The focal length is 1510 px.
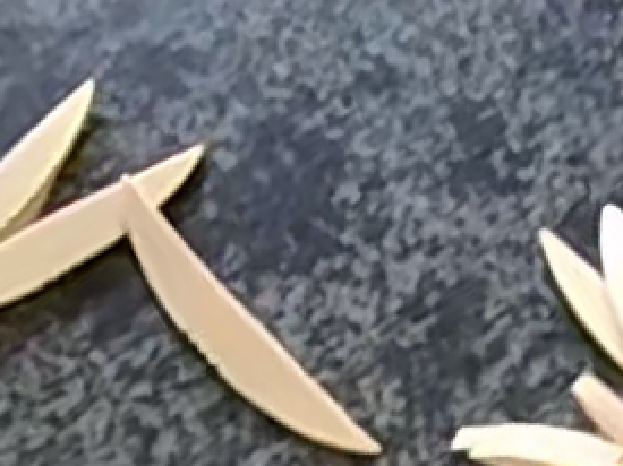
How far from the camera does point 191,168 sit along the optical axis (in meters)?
0.364

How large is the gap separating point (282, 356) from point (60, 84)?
9.6cm

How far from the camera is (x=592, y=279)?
1.102ft

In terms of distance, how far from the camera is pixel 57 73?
38.4cm

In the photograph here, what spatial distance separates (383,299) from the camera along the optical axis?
0.347 m

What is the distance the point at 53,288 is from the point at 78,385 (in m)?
0.026

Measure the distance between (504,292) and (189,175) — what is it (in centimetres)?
8.0

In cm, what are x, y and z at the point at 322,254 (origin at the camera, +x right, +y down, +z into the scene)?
(0.3, 0.5, 35.3)

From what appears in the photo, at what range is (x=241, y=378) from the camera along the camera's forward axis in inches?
13.30

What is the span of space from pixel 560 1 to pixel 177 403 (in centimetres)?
13.8

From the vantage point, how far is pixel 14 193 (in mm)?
364

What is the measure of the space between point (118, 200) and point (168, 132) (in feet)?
0.087

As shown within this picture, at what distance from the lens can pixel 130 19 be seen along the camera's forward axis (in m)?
0.389

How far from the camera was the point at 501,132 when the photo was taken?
362 millimetres

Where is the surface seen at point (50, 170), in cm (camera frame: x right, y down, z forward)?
(-6.1, -1.5, 36.8)

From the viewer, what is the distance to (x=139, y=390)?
34.4 centimetres

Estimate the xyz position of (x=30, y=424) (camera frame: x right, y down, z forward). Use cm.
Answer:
(-6.2, 4.2, 34.4)

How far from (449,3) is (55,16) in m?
0.100
